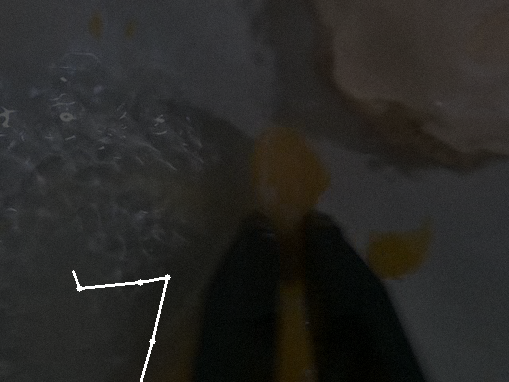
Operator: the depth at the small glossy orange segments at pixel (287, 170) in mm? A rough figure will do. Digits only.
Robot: 98
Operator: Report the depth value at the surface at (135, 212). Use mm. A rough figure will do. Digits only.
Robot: 108
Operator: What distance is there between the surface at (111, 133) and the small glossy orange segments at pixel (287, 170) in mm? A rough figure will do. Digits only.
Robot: 64
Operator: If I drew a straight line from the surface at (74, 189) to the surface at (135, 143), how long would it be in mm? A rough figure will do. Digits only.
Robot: 26
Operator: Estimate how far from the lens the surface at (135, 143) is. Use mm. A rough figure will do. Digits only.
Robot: 112
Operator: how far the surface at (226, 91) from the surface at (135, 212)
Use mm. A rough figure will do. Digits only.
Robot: 58
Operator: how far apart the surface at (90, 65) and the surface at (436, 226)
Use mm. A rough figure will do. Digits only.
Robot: 147
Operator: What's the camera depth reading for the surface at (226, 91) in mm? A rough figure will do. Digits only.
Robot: 123
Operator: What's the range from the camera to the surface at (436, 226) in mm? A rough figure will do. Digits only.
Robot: 123
